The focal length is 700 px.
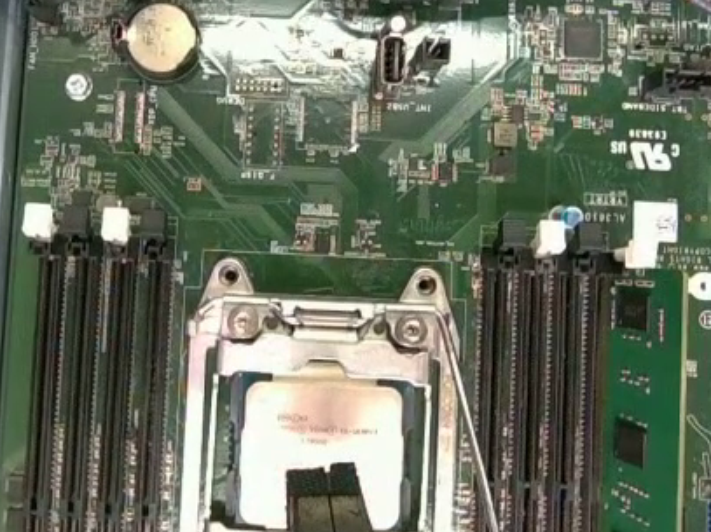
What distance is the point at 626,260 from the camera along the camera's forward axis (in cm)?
19.1

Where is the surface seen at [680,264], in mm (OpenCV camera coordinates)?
(93, -1, 210)

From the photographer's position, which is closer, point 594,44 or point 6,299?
point 6,299

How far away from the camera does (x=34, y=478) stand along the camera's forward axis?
0.608 ft

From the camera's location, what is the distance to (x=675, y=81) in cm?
20.1

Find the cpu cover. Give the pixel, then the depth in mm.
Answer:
[205, 424], 191 mm

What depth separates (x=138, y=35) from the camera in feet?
0.610

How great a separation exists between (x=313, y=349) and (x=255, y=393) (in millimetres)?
19

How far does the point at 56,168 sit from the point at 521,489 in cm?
15.8

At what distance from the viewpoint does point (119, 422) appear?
0.189m

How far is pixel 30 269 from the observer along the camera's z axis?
0.186 metres

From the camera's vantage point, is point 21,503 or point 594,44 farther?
point 594,44

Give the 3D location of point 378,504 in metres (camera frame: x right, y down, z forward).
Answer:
(0.006, 0.063, 0.190)

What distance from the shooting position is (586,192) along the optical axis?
0.207 meters

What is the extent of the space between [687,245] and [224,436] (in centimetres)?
14.3

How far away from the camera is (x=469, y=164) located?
203 millimetres

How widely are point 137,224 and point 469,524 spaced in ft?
0.403
